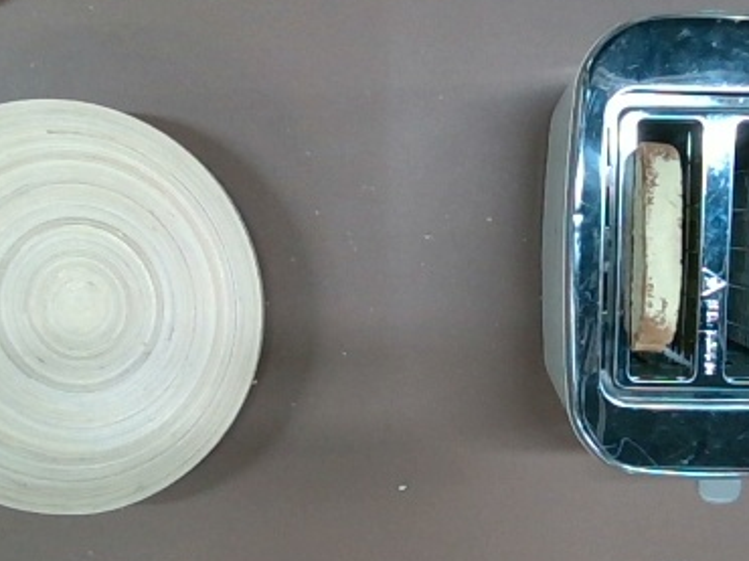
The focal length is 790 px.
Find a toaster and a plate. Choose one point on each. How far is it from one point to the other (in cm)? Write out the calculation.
Toaster: at (703, 171), depth ~ 41.1 cm
Plate: at (59, 304), depth ~ 59.5 cm
Offset across the image ~ 44.3 cm
Depth offset = 59.5 - 41.1 = 18.4 cm
Distance = sqrt(offset across the image**2 + depth offset**2) = sqrt(44.3**2 + 18.4**2) = 48.0 cm
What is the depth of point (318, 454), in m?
0.612
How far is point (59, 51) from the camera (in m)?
0.589
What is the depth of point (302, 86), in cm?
58.8
